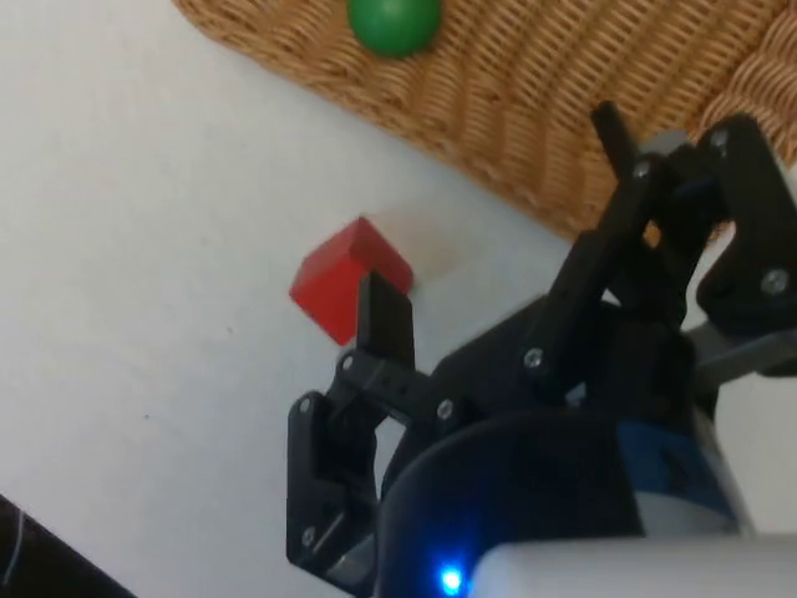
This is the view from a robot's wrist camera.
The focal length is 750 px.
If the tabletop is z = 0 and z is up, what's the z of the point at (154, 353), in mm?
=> 0 millimetres.
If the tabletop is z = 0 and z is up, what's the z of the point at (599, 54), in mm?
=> 15 millimetres.
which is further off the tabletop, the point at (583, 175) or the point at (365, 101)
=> The point at (365, 101).
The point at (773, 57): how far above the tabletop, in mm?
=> 29 millimetres.
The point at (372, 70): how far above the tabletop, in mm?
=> 44 millimetres.
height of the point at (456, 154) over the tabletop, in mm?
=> 60 millimetres.
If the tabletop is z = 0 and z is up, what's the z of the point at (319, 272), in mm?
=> 48 millimetres.
